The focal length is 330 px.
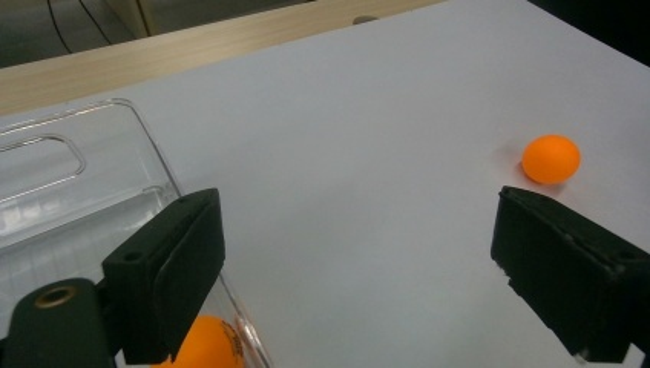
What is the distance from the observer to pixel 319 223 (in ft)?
0.77

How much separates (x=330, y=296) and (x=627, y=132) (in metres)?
0.35

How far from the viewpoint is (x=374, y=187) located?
0.846 ft

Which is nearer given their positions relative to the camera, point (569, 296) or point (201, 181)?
point (569, 296)

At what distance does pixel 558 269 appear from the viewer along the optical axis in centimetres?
7.0

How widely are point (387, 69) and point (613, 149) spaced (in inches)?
9.20

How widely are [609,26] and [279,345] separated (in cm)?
78.2

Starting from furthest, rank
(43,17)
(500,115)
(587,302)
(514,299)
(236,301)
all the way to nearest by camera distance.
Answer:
1. (43,17)
2. (500,115)
3. (514,299)
4. (236,301)
5. (587,302)

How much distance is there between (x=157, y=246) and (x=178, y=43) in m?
0.37

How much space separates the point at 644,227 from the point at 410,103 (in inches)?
8.52

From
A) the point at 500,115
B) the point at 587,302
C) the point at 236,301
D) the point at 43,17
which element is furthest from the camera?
the point at 43,17

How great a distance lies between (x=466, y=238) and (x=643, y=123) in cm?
27.7

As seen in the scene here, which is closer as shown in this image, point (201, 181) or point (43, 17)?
point (201, 181)

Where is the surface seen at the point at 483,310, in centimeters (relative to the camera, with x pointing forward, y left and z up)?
(21.1, -10.1, -8.0)

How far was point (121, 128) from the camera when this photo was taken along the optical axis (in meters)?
0.26

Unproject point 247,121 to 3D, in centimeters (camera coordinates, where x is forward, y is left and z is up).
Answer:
(28.3, 6.6, 5.3)

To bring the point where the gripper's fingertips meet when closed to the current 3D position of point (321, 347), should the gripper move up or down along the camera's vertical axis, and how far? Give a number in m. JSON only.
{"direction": "down", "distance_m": 0.084}

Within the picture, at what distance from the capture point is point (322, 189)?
9.89 inches

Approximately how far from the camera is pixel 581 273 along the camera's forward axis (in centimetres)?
6.5

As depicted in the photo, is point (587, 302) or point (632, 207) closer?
point (587, 302)

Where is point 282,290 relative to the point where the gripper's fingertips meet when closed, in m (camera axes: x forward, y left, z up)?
(0.089, 0.035, -0.057)

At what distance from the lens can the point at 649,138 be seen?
335 millimetres

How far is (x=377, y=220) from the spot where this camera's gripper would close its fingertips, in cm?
13.2

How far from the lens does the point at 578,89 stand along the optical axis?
0.37 m

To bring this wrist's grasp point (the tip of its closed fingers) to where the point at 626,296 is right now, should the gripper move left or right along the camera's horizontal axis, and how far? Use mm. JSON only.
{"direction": "right", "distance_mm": 45}

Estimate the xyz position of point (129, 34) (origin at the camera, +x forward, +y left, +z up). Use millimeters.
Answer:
(1387, 823, 630)

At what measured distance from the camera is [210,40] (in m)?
0.38
